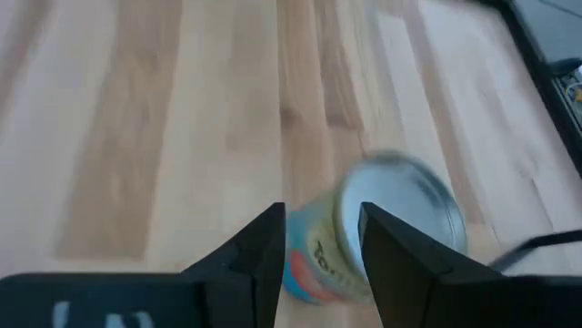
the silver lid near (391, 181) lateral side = Right
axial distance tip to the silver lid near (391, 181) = 2.6 cm
